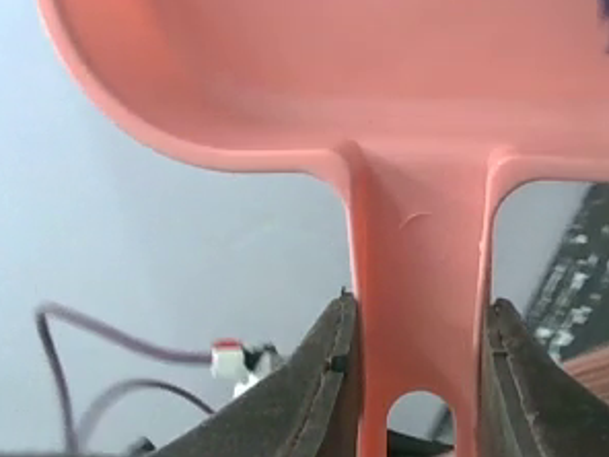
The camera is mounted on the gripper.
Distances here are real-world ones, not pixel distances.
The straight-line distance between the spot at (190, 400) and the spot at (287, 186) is 30 cm.
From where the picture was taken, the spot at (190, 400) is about 102 cm away.
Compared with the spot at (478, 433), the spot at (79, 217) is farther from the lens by 78 cm.
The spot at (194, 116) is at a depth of 16 cm.
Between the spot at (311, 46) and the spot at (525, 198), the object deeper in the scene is the spot at (525, 198).
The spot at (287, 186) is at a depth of 91 cm.
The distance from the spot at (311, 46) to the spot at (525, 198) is 79 cm.
